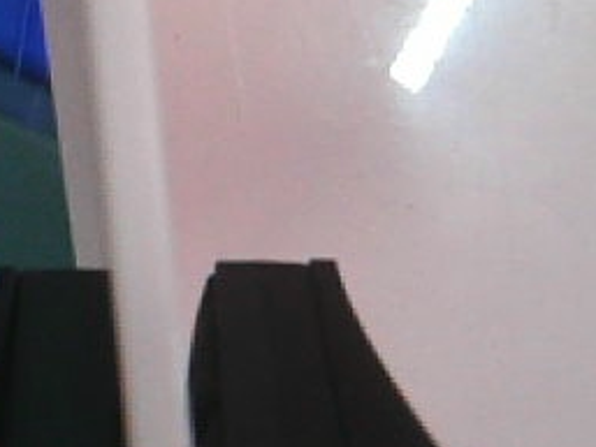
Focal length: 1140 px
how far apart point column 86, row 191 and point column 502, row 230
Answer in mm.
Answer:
95
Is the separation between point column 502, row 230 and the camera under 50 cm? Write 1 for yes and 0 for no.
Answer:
1
